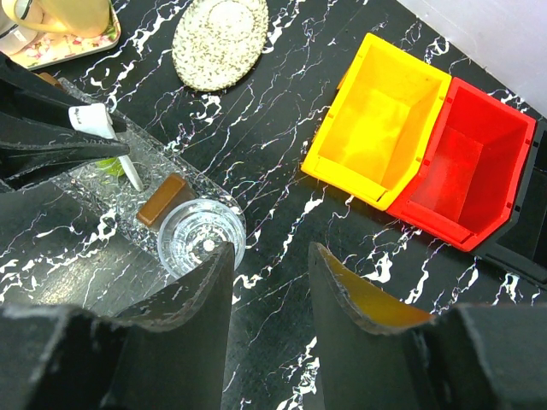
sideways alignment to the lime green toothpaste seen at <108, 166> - 18.0 cm to the left
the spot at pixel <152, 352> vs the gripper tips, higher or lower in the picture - lower
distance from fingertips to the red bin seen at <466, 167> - 43.3 cm
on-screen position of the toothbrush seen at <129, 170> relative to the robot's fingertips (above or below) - above
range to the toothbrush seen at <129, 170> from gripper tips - 21.1 cm
